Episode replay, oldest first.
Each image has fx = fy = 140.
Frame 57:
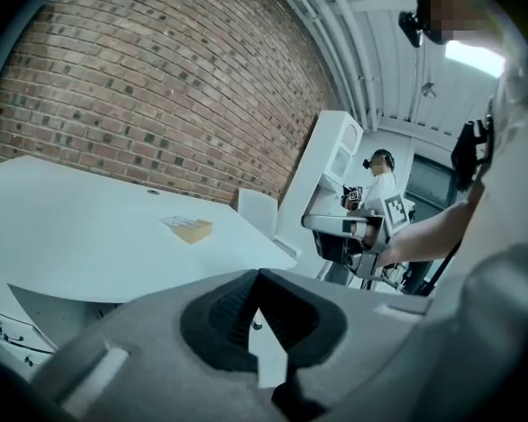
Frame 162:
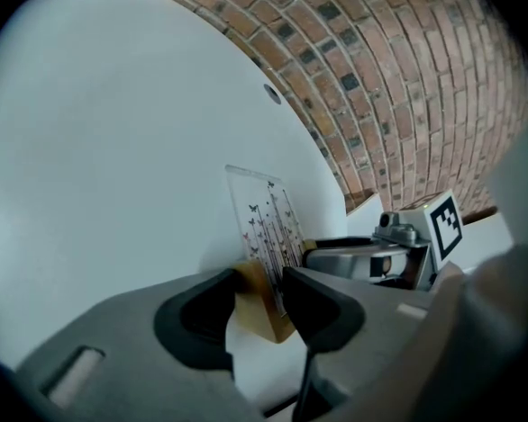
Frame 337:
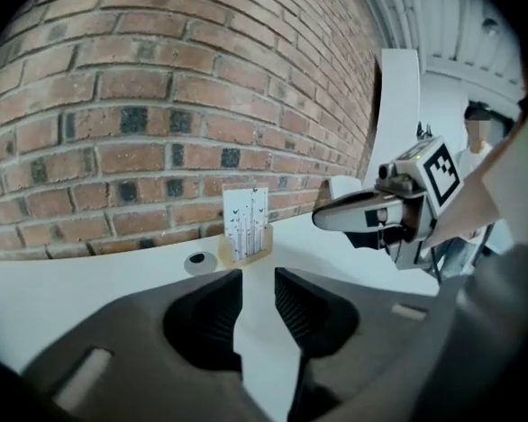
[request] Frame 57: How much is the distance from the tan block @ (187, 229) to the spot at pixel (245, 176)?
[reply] 0.694 m
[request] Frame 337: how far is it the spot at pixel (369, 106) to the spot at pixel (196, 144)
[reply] 1.044 m
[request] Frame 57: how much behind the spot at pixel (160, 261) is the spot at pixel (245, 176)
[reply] 0.724 m
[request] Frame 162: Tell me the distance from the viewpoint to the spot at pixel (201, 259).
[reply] 0.091 m
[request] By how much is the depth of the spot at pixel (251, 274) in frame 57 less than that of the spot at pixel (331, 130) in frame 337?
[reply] 0.349 m
